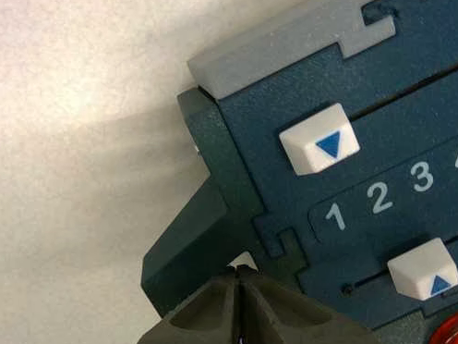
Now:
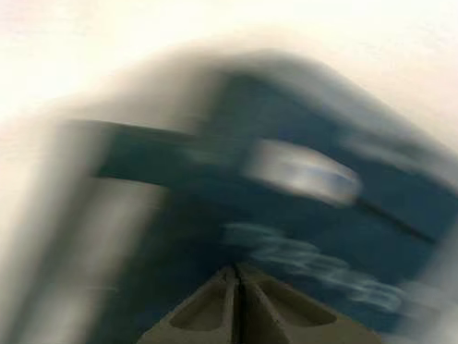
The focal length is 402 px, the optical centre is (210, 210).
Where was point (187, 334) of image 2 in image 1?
on the gripper
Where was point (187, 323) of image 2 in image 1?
on the gripper
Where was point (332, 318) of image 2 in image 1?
on the gripper
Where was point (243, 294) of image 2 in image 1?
on the gripper
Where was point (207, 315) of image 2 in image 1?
on the gripper
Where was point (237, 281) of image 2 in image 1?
on the gripper
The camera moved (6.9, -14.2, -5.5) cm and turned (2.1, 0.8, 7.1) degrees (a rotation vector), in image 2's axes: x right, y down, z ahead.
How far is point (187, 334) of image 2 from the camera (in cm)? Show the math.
Same point in image 1: it moves with the camera, so can't triangulate
Estimated depth ~ 8.4 cm
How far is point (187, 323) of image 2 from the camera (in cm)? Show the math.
Same point in image 1: it moves with the camera, so can't triangulate
Estimated depth ~ 9.1 cm
